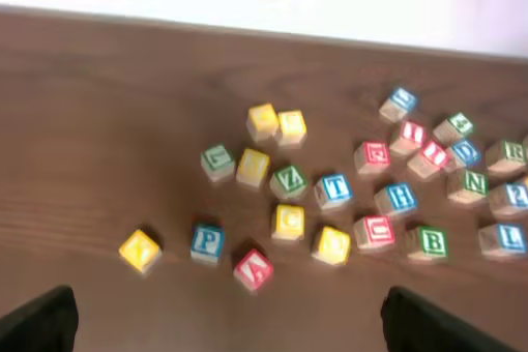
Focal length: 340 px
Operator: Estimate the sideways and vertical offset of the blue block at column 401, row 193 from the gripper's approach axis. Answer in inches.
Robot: right 8.0 in, down 4.2 in
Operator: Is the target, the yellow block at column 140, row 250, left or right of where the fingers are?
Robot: left
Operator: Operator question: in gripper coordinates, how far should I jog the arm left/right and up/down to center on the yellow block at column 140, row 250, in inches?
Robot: left 3.5 in, down 5.4 in
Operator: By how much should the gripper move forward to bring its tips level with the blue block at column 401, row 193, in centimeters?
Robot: 27.7 cm
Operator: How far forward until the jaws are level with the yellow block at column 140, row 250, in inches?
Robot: 8.3 in
